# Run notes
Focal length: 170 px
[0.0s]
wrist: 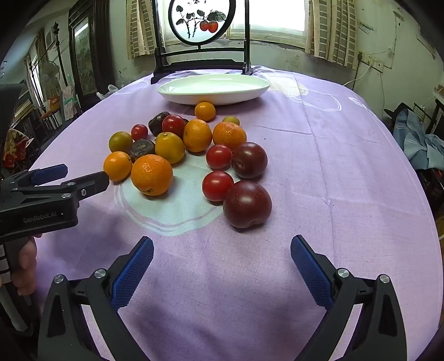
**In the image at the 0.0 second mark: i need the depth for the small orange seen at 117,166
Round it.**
17 cm

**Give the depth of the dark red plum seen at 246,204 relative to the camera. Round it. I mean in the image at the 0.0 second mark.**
13 cm

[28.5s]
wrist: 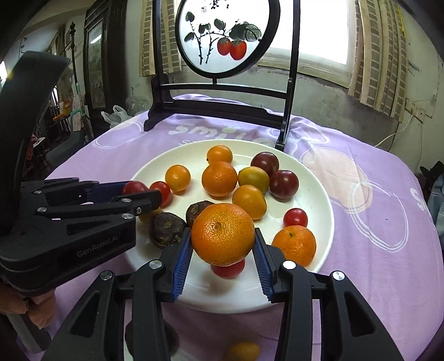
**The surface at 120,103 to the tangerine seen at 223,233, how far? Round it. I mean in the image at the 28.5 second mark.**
161 cm

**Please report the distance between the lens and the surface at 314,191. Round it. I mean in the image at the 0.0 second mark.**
17 cm

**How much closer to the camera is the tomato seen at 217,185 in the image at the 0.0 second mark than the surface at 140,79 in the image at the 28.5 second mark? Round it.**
94 cm

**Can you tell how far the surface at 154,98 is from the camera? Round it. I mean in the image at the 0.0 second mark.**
38 cm

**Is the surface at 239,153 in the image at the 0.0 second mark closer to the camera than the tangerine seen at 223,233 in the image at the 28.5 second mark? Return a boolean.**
False

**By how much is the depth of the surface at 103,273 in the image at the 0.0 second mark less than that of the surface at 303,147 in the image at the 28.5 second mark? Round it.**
26 cm

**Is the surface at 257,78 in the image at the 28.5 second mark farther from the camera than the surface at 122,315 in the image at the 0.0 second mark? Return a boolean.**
True

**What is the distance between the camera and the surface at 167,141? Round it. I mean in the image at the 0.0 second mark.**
18 cm

